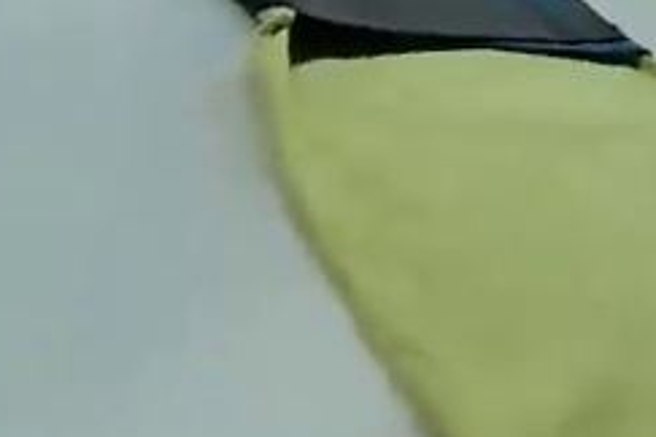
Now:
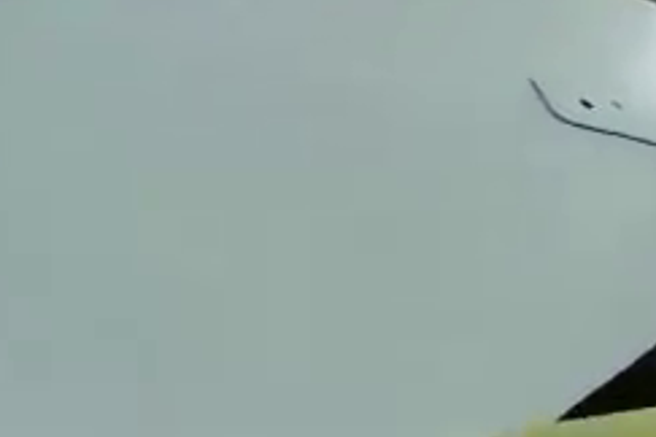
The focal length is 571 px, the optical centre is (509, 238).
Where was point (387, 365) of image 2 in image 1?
out of view
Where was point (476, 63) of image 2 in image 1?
out of view
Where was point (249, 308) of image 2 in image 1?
out of view
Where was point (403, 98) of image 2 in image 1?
out of view
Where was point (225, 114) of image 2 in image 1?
out of view
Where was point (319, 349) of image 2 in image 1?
out of view
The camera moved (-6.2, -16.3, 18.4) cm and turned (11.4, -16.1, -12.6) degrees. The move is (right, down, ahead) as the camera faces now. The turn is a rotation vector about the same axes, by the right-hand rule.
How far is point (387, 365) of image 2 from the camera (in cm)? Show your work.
Match in image 1: out of view, so can't triangulate
Depth ≈ 14.8 cm
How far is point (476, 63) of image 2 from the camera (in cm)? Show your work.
Match in image 1: out of view, so can't triangulate
Depth ≈ 34.5 cm
